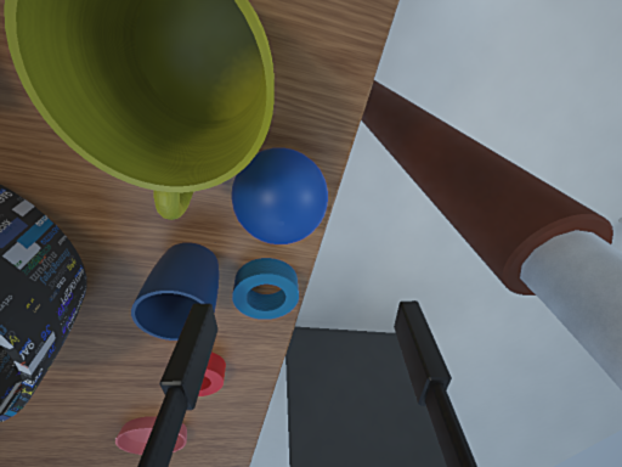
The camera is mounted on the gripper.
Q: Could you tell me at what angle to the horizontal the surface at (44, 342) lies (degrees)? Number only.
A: 89
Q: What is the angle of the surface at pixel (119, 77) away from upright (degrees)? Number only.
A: 4
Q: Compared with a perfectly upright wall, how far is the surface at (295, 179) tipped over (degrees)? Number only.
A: 39
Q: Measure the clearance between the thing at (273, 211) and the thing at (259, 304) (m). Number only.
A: 0.044
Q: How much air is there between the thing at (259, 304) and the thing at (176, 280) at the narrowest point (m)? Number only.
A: 0.012
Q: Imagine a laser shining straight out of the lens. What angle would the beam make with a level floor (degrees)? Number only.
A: 54
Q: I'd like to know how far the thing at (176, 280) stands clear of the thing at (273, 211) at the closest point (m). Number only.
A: 0.050
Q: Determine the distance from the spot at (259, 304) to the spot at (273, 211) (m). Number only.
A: 0.128
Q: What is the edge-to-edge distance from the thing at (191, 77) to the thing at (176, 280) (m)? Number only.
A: 0.055
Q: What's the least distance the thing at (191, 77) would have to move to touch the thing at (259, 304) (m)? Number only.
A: 0.084
